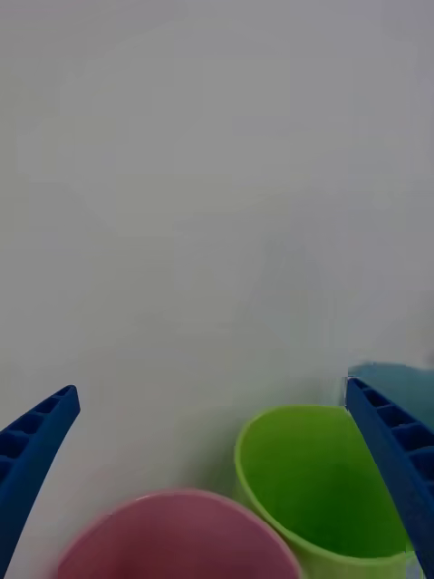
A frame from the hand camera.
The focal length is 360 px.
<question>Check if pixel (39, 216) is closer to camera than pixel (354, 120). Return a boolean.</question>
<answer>true</answer>
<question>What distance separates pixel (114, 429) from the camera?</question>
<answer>Its depth is about 0.334 m.</answer>
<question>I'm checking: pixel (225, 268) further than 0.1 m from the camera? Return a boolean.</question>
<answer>true</answer>
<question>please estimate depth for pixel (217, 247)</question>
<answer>0.338 m or so.</answer>
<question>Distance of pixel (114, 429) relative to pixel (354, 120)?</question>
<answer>Around 0.404 m, point to point.</answer>
